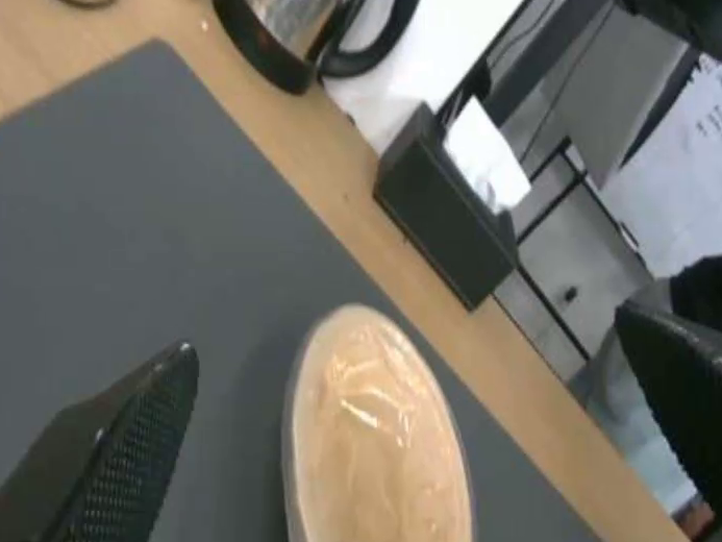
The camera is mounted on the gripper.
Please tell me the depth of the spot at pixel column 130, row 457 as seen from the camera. Around 8.9 centimetres.
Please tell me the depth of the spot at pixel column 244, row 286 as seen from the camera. Around 43.8 centimetres.
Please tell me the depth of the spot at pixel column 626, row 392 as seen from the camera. Around 128.5 centimetres.
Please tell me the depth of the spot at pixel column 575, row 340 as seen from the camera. Around 309.3 centimetres.
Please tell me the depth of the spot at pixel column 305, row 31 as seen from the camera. Around 64.8 centimetres.
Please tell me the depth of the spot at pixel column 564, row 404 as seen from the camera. Around 87.8 centimetres.
